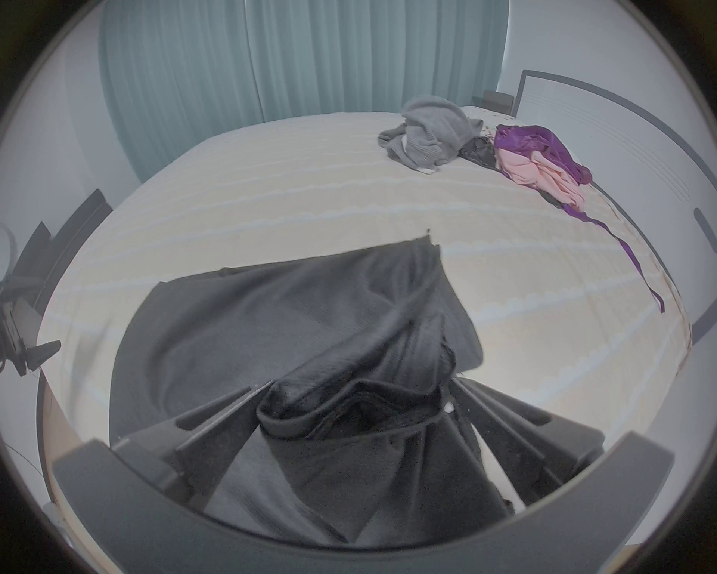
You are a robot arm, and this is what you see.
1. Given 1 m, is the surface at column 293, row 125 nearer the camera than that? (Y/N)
Y
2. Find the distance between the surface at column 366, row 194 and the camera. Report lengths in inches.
The depth is 9.7 in.
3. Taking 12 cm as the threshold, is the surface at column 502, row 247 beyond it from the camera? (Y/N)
Y
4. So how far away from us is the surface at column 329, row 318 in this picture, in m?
Around 0.130 m.
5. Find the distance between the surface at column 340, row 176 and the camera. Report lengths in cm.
Around 28.4 cm.
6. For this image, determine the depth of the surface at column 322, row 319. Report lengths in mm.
Around 129 mm.
